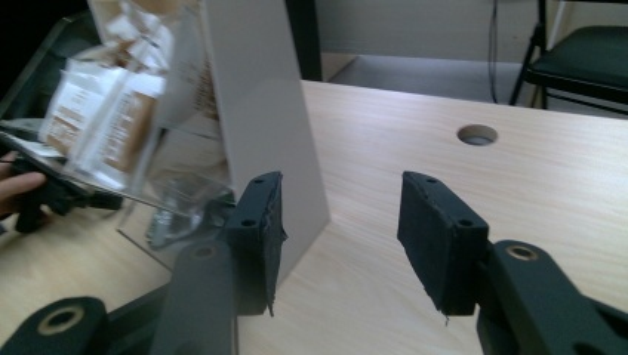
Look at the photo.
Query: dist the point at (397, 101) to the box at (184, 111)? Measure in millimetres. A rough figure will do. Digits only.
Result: 409
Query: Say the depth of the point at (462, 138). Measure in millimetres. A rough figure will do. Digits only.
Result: 439
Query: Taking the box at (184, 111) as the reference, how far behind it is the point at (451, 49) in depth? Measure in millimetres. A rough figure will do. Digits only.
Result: 1399
